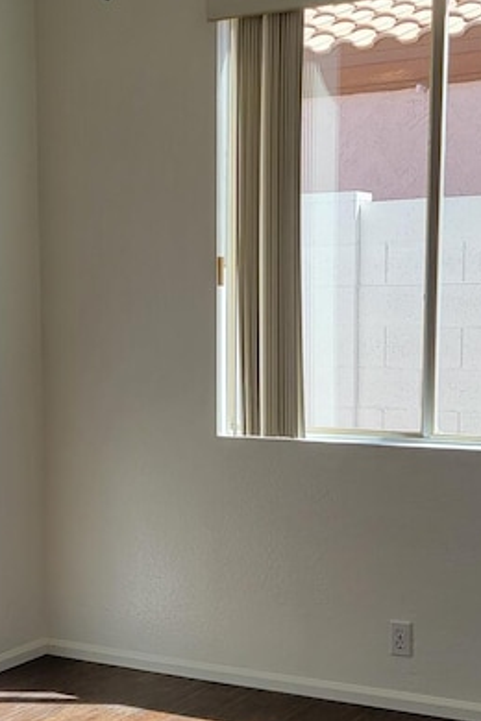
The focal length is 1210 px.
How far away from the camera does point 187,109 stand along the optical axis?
4.66m

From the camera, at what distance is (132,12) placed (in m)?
4.78

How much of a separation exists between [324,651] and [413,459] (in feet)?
2.64

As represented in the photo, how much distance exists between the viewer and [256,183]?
4.53 metres

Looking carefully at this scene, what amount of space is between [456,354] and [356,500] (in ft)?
2.05

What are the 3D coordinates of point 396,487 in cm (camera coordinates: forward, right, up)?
(427, 55, -45)

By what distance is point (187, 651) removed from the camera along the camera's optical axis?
4697 mm

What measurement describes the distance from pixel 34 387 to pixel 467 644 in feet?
6.71

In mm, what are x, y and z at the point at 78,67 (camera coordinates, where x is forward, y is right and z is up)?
(4919, -644, 1147)

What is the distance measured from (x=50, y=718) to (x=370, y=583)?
1.25m

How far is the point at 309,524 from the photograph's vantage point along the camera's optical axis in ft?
14.6

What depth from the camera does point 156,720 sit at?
4.15 m

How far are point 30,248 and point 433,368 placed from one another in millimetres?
1764

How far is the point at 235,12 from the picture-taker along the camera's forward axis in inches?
179

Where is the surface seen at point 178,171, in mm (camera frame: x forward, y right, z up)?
(4687, -238, 708)

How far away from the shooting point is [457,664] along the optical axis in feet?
13.6

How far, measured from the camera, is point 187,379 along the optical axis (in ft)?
15.4

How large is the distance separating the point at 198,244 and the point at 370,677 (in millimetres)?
1739

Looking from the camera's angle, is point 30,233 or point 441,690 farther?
point 30,233

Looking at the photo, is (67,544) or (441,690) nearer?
(441,690)
